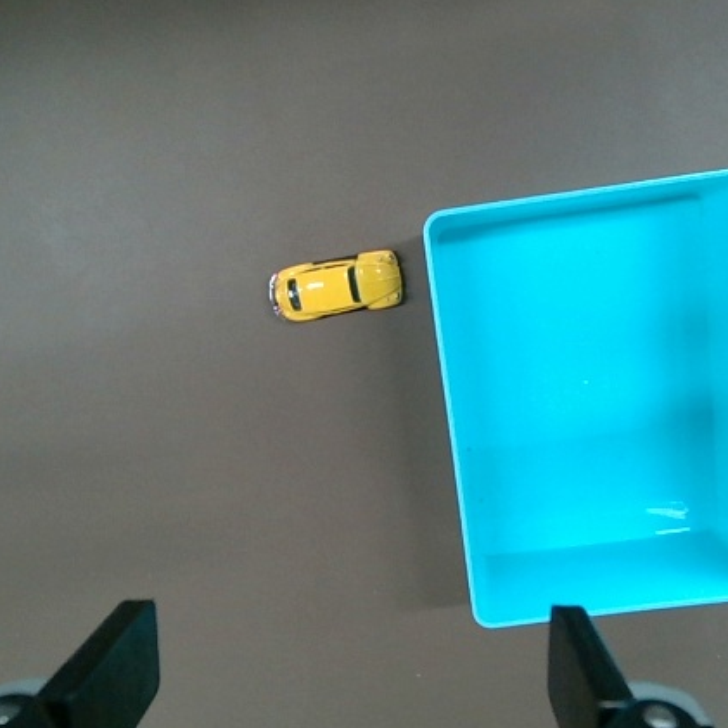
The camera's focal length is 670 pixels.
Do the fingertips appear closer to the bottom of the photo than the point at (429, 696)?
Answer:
no
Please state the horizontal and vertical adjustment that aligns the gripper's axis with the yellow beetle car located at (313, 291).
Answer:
left: 5.8 centimetres; up: 8.4 centimetres
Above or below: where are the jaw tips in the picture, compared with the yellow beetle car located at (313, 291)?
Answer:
below
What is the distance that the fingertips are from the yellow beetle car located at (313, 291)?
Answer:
approx. 40.3 centimetres
